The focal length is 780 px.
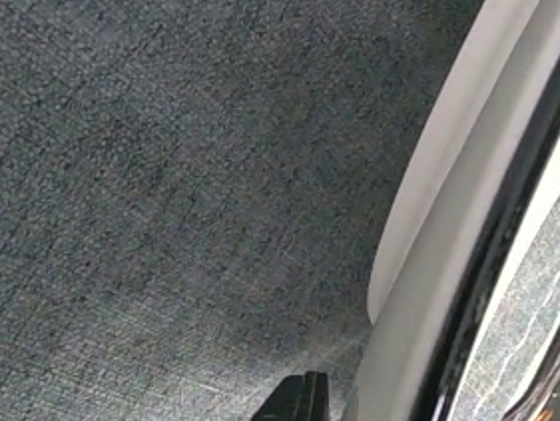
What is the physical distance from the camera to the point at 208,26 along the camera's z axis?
14.9cm

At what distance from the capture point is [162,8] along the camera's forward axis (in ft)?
0.46

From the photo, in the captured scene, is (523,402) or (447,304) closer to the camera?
(447,304)

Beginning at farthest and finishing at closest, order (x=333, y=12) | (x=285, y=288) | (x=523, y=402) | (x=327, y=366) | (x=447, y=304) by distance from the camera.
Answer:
(x=523, y=402), (x=327, y=366), (x=285, y=288), (x=333, y=12), (x=447, y=304)

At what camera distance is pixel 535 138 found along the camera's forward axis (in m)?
0.09

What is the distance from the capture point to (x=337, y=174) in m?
0.19

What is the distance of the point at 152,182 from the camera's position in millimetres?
153

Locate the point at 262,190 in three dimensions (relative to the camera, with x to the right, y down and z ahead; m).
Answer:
(-0.004, -0.004, 0.175)

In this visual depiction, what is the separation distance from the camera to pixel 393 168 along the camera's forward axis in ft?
0.69

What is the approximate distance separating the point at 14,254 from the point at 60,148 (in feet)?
0.06

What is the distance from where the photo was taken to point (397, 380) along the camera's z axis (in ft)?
0.28

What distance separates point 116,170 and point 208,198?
0.02 m

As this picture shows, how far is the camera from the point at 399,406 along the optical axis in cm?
8.4

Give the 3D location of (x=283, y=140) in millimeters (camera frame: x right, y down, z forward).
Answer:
(1, -15, 175)

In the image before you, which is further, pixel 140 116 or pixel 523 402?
pixel 523 402

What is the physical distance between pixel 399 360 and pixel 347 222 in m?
0.12

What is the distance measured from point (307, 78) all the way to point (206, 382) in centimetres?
7.3

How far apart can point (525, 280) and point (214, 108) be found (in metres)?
0.19

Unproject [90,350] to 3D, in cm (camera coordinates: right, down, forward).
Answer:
(-3.7, 2.8, 15.7)

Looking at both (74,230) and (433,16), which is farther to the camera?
(433,16)

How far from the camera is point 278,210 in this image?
0.18 metres

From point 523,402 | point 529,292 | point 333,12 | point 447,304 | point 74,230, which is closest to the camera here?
point 447,304

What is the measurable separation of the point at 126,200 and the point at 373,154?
74 millimetres
